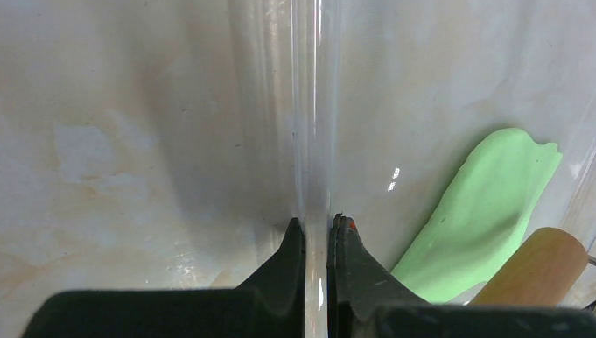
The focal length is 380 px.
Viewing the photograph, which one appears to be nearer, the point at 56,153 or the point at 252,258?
the point at 56,153

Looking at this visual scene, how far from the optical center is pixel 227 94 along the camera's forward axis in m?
0.12

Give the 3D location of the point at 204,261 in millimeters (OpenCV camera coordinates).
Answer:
(-34, 34, 140)

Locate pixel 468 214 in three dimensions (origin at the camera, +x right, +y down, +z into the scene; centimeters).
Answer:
(9.0, 2.4, 19.2)

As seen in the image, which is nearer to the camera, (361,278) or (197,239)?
(361,278)

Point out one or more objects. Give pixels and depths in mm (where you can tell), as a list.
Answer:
- pin [535,270]: 181 mm
- clear tray [315,99]

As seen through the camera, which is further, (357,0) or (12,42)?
(357,0)

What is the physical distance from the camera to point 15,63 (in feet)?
0.30

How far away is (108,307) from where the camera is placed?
1.33 inches

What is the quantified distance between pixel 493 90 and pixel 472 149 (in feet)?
0.10

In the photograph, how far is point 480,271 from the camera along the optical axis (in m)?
0.23

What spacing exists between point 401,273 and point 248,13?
5.81 inches

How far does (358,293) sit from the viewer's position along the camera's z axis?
2.94 inches

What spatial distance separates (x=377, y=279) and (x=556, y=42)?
162mm

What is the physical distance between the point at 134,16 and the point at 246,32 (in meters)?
0.03

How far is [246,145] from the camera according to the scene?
126mm

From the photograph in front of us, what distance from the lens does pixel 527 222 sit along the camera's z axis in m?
0.23

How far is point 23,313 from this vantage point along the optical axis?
0.388ft
